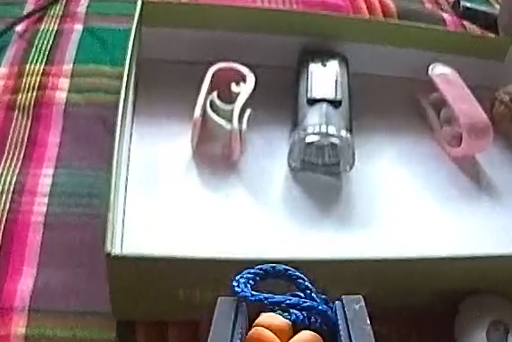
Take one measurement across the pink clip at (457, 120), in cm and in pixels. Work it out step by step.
True span ≈ 4.4 cm
Endpoints: (428, 76), (479, 153)
Span in pixels = √((479 − 428)² + (153 − 76)²) = 92 px
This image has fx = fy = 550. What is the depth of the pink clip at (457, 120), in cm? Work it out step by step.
Depth = focal length × true span ÷ span in pixels = 550 × 4.4 ÷ 92 = 26.3 cm
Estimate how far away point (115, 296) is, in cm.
15.8
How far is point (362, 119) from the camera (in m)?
0.26
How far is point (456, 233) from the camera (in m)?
0.22
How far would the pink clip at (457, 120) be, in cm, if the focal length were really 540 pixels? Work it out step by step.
Depth = focal length × true span ÷ span in pixels = 540 × 4.4 ÷ 92 = 25.8 cm
